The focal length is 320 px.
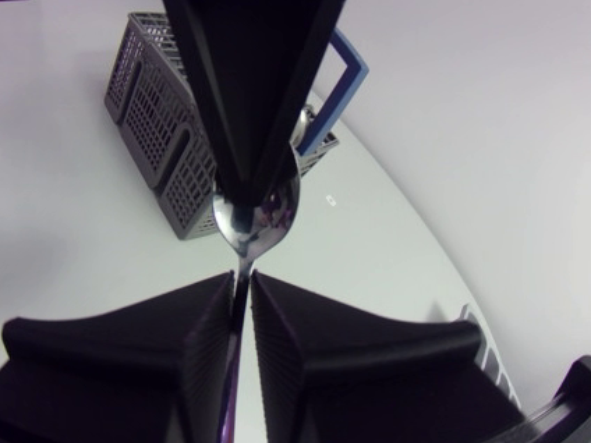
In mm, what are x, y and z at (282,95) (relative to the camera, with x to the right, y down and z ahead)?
(-3, -32, 76)

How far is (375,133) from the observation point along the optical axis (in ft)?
2.229

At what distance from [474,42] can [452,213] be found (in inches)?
14.37

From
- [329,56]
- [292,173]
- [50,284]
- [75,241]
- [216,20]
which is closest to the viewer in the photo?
[216,20]

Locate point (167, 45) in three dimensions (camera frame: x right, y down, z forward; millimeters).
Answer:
(-113, -163, 242)

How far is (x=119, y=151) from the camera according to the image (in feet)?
0.951

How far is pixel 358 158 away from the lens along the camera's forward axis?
63.6cm

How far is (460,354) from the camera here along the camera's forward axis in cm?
4.2

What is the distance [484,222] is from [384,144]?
0.941 ft

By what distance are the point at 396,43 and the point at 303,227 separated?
475 mm

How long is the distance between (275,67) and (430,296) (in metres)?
0.527

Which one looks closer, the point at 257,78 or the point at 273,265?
the point at 257,78

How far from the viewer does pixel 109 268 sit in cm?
22.3

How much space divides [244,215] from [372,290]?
1.157ft

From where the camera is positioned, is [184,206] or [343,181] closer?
[184,206]

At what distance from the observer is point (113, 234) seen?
0.790ft

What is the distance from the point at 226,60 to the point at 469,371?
0.281 feet

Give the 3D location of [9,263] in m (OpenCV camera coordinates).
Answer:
(-0.212, 0.039, 0.165)

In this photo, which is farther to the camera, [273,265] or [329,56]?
[329,56]

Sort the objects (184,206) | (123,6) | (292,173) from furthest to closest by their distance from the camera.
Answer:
1. (123,6)
2. (184,206)
3. (292,173)

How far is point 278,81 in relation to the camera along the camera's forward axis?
0.248ft

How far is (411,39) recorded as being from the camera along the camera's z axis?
0.560m

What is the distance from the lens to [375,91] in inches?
25.44
